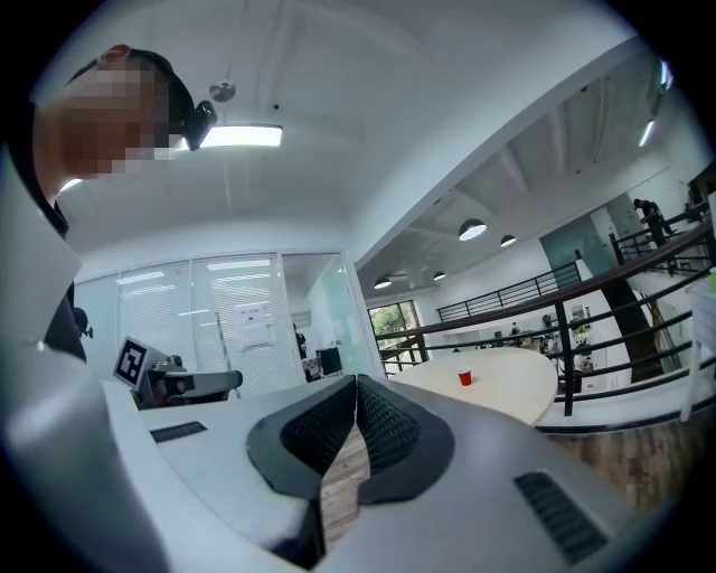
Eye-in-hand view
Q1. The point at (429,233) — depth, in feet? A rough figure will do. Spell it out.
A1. sixteen feet

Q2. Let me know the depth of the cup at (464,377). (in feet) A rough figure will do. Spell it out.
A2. two feet

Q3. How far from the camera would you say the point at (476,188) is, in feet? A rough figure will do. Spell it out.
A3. eleven feet

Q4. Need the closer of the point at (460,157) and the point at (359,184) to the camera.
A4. the point at (460,157)

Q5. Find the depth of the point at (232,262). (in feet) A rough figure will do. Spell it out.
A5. six feet

